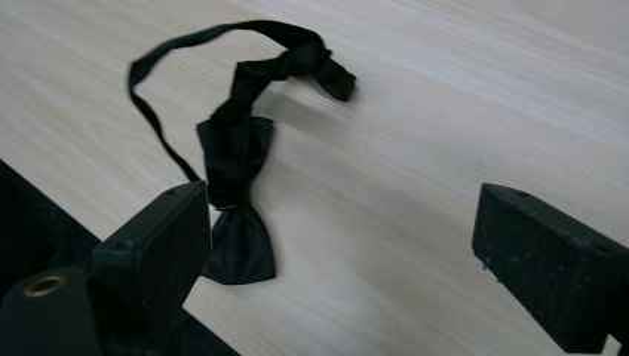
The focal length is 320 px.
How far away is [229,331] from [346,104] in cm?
14.6

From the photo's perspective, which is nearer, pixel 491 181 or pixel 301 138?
pixel 491 181

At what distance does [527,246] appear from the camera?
0.251ft

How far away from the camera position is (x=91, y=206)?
0.736ft

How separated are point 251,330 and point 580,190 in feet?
0.592

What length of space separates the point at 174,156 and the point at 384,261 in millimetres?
147

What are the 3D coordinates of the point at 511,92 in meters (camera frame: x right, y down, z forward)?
(0.102, -0.044, 0.165)

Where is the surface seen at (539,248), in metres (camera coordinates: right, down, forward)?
(0.051, 0.016, 0.073)

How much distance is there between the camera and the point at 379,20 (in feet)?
0.629

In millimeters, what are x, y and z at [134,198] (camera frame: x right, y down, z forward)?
(-121, 14, 216)

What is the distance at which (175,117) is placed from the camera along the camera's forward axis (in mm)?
218

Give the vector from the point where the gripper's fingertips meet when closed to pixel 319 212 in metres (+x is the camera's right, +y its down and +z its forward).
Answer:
(-0.006, 0.013, 0.068)

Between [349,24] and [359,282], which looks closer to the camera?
[359,282]

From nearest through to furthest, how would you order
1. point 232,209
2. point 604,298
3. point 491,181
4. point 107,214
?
1. point 604,298
2. point 491,181
3. point 232,209
4. point 107,214

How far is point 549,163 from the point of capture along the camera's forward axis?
0.508 feet

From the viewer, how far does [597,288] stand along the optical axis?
0.062 meters

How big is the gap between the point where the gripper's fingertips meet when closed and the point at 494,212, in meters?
0.048

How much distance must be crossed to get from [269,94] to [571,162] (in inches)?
6.49

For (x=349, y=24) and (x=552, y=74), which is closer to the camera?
(x=552, y=74)

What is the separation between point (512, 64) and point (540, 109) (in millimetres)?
28

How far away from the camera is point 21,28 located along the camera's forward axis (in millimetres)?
282

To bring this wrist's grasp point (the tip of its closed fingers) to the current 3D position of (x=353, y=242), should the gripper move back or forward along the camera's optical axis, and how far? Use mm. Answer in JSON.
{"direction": "forward", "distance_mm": 60}

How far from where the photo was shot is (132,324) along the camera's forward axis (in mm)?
65

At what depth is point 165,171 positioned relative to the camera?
0.698 ft

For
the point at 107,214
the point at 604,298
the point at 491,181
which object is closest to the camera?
the point at 604,298

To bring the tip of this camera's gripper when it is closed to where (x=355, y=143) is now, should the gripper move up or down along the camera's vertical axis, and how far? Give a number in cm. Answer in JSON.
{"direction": "up", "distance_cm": 2.6}

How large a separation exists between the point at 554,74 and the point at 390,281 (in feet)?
0.436
